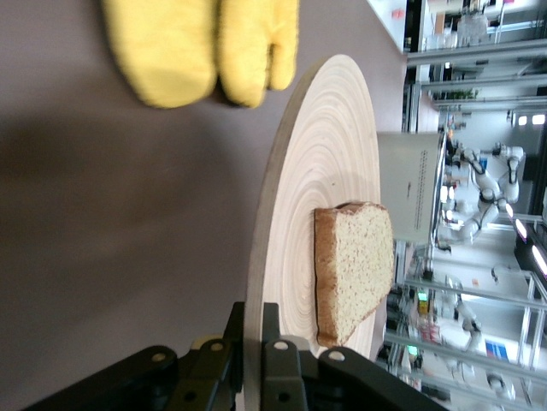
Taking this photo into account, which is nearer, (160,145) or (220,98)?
(160,145)

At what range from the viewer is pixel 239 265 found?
0.365m

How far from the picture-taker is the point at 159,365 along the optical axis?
0.347 feet

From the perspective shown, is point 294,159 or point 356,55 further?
point 356,55

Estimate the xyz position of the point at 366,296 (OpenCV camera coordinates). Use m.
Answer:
(0.081, 0.079, 0.299)

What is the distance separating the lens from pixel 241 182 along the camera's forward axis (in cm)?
35.2

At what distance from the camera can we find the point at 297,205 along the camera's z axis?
0.729ft

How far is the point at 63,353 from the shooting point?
0.649 feet

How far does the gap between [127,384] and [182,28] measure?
0.226 meters

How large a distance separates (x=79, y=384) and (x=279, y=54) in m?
0.335

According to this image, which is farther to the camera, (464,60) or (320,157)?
(464,60)

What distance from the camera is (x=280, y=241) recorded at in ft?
0.664

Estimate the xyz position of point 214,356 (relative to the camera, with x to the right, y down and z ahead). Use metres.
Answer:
(-0.021, 0.050, 0.112)

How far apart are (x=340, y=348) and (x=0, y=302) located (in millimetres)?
170

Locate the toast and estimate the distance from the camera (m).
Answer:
(355, 266), 0.281 m

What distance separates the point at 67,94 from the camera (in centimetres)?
18.5

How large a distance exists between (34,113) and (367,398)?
20.0 centimetres

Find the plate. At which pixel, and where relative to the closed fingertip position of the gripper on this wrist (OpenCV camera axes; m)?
(332, 170), offset (0.056, -0.093, 0.101)

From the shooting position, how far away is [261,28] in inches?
11.68
